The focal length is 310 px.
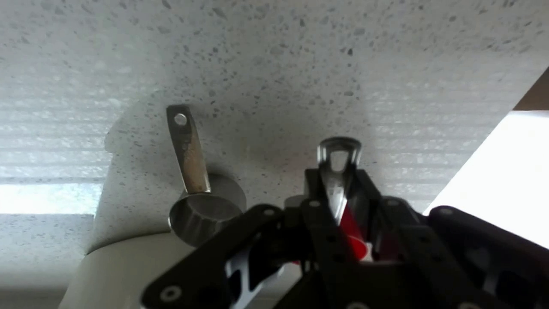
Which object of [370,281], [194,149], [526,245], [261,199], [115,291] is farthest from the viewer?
[115,291]

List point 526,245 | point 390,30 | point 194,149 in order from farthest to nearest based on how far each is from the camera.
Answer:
point 194,149 → point 390,30 → point 526,245

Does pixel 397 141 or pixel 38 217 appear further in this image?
pixel 38 217

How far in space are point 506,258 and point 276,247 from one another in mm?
75

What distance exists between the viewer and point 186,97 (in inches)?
7.51

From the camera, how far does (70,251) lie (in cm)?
41.0

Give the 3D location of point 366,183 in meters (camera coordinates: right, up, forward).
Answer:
(0.042, -0.013, 0.148)

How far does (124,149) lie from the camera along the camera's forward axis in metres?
0.23

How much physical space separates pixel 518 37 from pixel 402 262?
14.3cm

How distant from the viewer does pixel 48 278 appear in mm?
508

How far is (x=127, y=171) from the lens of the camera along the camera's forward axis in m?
0.26

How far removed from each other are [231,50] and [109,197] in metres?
0.21

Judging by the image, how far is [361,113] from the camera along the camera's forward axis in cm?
20.1

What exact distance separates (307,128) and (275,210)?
10.3cm

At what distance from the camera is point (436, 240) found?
9.7 cm

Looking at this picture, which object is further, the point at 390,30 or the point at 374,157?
the point at 374,157

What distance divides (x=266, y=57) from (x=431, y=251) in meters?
0.12

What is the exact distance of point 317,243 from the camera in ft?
0.31

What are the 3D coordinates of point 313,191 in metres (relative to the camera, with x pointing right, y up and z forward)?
(0.017, -0.016, 0.146)

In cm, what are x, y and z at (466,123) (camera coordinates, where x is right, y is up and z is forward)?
(12.8, 2.1, 21.2)

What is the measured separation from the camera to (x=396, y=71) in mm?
176

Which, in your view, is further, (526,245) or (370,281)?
(526,245)
